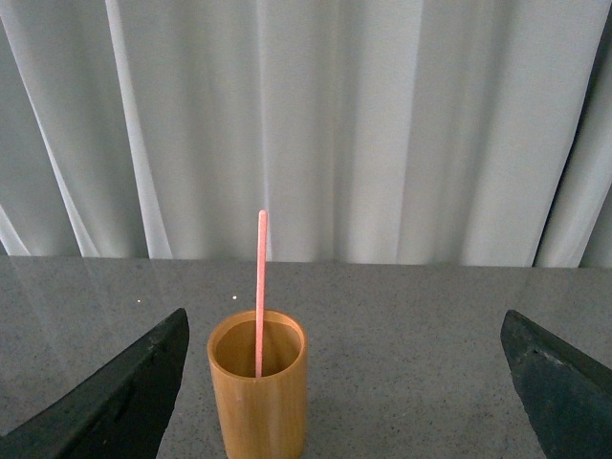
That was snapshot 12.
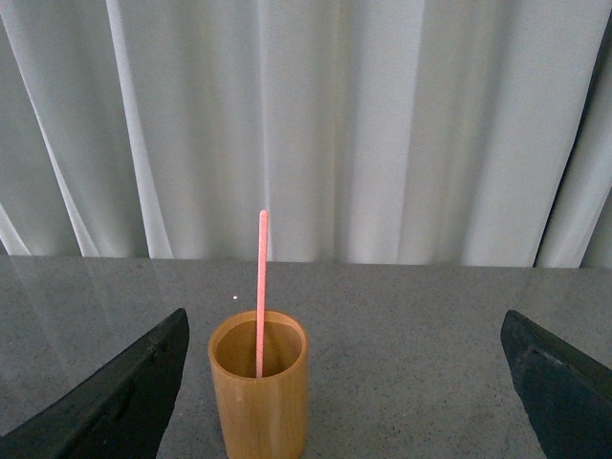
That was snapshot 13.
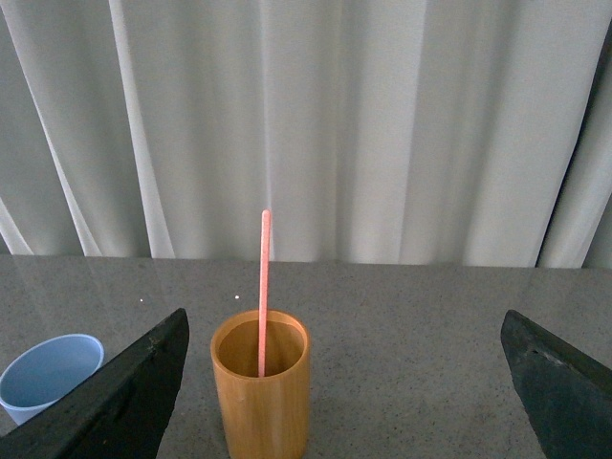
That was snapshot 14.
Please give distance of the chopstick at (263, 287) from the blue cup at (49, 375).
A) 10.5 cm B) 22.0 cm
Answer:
B
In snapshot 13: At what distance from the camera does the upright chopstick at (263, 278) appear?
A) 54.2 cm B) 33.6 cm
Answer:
B
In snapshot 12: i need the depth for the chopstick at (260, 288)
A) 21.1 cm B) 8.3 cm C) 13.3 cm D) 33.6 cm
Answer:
D
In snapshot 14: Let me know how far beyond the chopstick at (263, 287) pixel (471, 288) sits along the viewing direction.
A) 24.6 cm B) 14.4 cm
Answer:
A
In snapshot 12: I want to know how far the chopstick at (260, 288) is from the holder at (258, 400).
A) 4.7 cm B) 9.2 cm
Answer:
B
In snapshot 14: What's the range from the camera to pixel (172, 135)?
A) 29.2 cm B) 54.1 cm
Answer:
B
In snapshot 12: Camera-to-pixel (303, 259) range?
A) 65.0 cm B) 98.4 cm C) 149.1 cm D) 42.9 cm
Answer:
A
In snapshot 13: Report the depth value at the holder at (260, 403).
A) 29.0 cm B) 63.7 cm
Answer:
A
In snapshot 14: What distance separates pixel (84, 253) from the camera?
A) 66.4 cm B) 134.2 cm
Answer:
A
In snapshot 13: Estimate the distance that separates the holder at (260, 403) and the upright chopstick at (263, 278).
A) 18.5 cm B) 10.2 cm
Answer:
B
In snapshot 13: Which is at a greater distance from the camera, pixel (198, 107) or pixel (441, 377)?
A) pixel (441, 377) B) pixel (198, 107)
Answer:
B
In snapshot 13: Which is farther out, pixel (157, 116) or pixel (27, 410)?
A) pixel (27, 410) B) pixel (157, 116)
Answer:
B
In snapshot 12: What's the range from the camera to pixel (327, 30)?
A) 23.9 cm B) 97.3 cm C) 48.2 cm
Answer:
C
